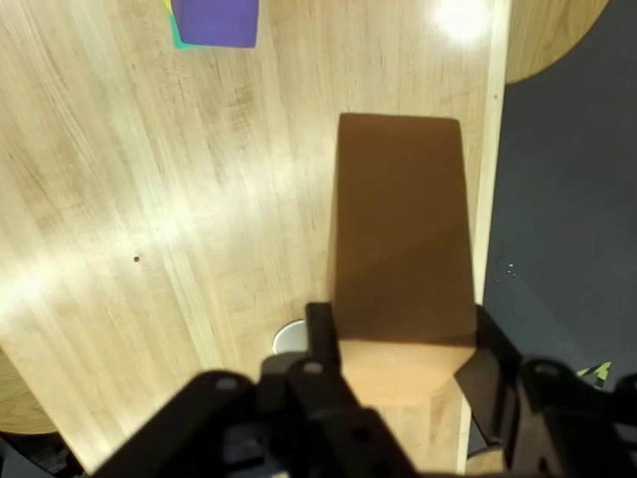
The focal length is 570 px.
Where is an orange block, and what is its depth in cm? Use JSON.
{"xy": [403, 233], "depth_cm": 16.4}
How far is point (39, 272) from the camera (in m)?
0.592
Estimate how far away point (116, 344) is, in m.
0.673
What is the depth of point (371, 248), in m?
0.162
